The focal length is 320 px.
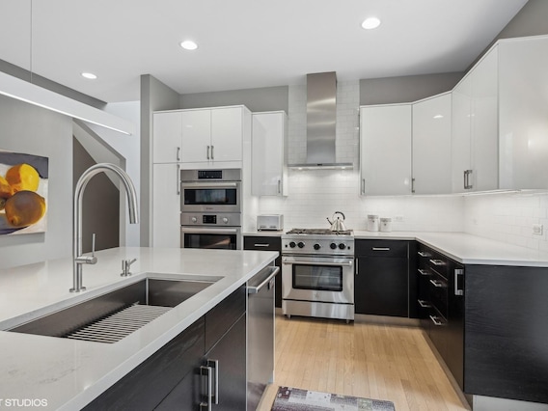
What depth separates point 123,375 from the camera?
0.69 metres

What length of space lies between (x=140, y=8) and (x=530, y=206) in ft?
11.1

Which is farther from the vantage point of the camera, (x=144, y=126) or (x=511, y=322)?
(x=144, y=126)

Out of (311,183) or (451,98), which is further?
(311,183)

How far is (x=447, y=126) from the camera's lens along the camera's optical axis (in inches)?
126

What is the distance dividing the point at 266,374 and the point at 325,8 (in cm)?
270

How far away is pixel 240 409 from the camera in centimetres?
152

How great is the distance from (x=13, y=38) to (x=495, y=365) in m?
4.64

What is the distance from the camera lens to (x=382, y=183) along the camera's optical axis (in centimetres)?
357

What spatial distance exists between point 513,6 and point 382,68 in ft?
4.28

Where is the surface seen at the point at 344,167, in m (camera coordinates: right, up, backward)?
(0.85, 0.46, -3.78)

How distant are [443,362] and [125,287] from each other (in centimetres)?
236

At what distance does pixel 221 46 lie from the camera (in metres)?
3.09

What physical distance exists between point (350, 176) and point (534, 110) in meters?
2.02

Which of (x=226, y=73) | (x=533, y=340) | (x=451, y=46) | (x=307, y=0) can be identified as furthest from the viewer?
(x=226, y=73)

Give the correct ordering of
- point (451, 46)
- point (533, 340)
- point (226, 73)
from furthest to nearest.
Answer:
point (226, 73)
point (451, 46)
point (533, 340)

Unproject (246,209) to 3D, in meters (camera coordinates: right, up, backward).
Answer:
(-0.32, -0.05, -3.70)

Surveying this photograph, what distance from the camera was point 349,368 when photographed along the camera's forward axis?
8.05 ft

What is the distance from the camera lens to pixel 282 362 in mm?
2552

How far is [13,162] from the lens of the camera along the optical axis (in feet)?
11.1

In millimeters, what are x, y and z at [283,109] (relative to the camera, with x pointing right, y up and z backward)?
(120, 1246, -4113)

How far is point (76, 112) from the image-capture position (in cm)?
142

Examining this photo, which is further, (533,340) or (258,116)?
(258,116)
